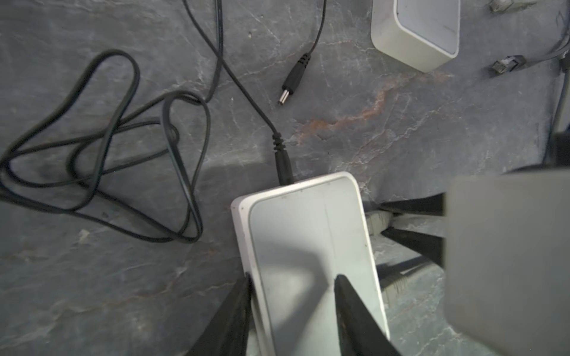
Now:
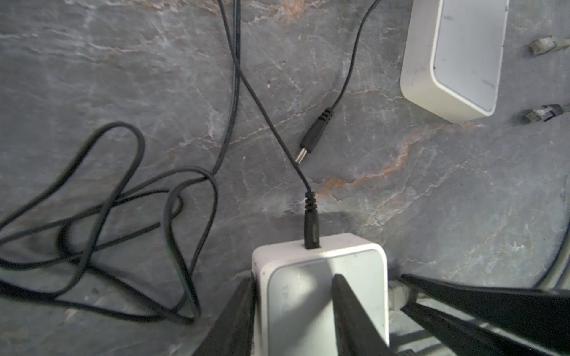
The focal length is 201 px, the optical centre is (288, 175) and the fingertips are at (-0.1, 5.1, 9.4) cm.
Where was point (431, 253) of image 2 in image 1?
[415, 191]
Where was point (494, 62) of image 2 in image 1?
[453, 11]
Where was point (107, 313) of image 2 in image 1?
[118, 228]
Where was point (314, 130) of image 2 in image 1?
[294, 72]
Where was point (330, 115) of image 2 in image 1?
[308, 59]
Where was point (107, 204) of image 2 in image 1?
[109, 128]
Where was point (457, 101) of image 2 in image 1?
[422, 44]
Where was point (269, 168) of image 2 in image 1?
[256, 109]
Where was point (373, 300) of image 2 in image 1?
[352, 224]
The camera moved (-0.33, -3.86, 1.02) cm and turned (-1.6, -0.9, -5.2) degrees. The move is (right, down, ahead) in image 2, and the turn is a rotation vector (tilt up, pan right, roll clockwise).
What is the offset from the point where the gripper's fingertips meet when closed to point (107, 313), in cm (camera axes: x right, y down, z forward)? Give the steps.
Same point in image 1: (118, 228)
Lens distortion: small
Without the rotation = (118, 228) rotated by (1.6, 0.9, 5.2) degrees = (121, 206)
Shift in y = 206 - 313 = -107 px
Pixels from centre = 206 - 175 = 31 px
Depth = (focal length * move down - pixels from centre * move ahead) / shift = (201 * (-3.86) - 31 * 1.02) / (-107) = (-775.86 - 31.62) / (-107) = -807.48 / (-107) = 7.5 cm
Right of the camera ≈ -6.8 cm
Down from the camera ≈ 4.9 cm
From the fingertips = (right, down, depth) - fingertips = (-6.8, 4.9, 7.5) - (-0.1, 5.1, 9.4) = (-6.7, -0.2, -1.9) cm
Would the fingertips close on that exact spot? no
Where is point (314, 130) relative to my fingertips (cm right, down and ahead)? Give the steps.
Same point in image 1: (294, 72)
Lens distortion: small
Without the rotation = (294, 72) rotated by (1.6, 0.9, 5.2) degrees = (307, 66)
Shift in y = 66 - 130 = -64 px
Pixels from centre = 66 - 175 = -109 px
Depth = (focal length * move down - pixels from centre * move ahead) / shift = (201 * (-3.86) - (-109) * 1.02) / (-64) = (-775.86 - (-111.18)) / (-64) = -664.68 / (-64) = 10.4 cm
Right of the camera ≈ 1.3 cm
Down from the camera ≈ -2.1 cm
From the fingertips = (right, down, depth) - fingertips = (1.3, -2.1, 10.4) - (-0.1, 5.1, 9.4) = (1.4, -7.2, 1.0) cm
Would the fingertips close on that exact spot? no
